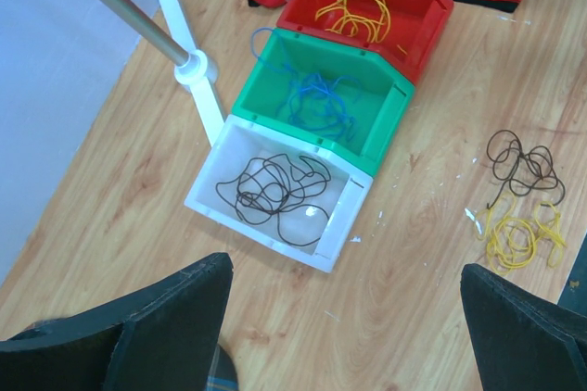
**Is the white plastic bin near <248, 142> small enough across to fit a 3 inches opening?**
No

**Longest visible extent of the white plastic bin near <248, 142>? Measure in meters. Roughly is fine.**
~0.19 meters

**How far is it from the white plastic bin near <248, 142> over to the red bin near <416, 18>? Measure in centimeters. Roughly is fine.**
~27 centimeters

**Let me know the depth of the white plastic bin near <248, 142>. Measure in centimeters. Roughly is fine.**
~50 centimeters

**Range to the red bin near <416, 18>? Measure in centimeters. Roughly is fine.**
~52 centimeters

